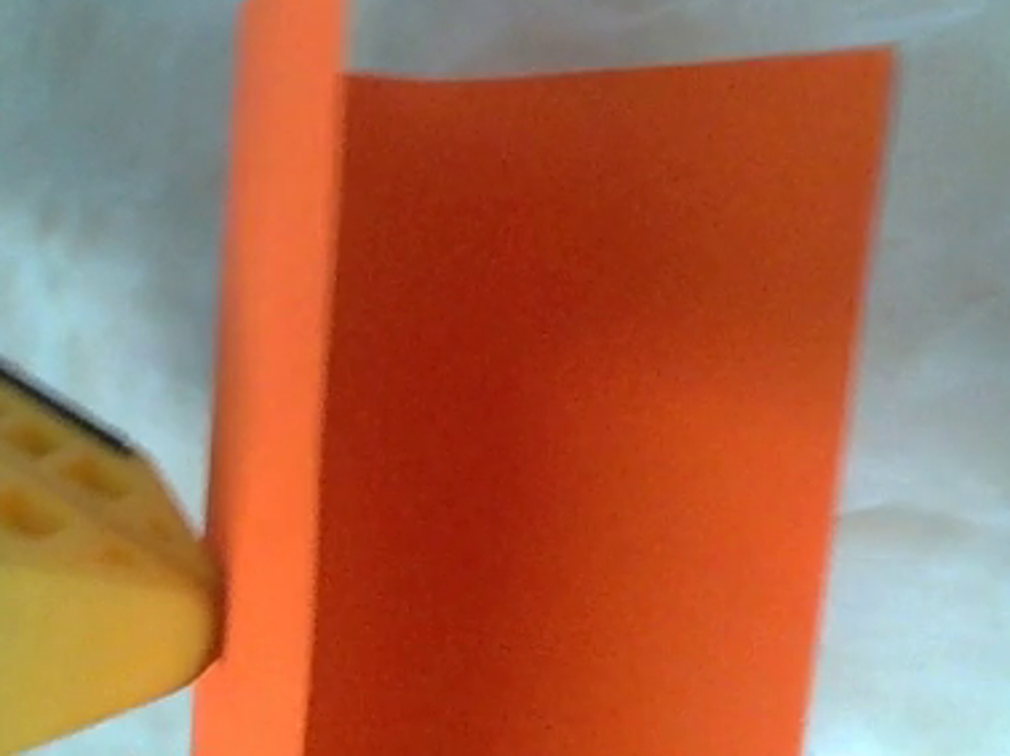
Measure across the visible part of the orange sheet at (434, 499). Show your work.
True size ~ 9.0 cm
Opposite edges: (211, 481), (826, 532)
Apparent size = sqrt((826 - 211)**2 + (532 - 481)**2) = 617 px
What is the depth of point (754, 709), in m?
0.154
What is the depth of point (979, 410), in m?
0.132
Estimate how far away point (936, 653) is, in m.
0.137
